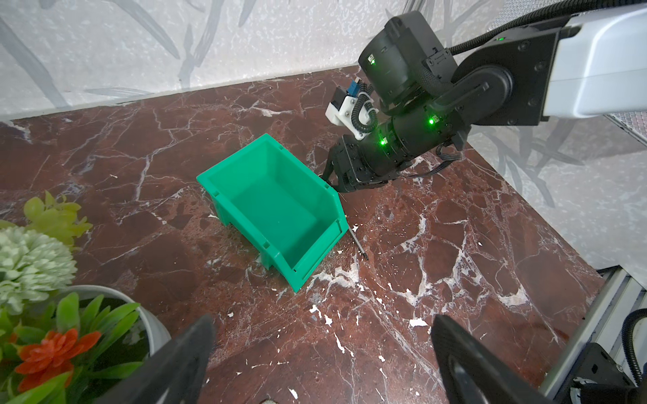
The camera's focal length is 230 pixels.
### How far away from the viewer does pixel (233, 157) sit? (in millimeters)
316 mm.

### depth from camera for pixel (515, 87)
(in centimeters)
17.1 cm.

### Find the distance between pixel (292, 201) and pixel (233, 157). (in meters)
0.115 m.

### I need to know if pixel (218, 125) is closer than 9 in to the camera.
Nope.

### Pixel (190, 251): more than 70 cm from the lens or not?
Nope.

